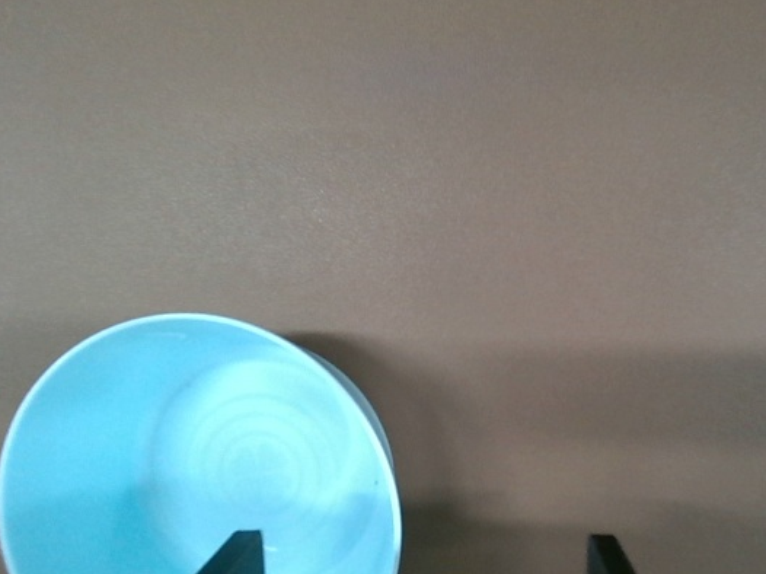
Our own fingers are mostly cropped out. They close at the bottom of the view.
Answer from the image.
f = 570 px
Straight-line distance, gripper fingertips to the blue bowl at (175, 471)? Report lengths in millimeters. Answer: ~104 mm.
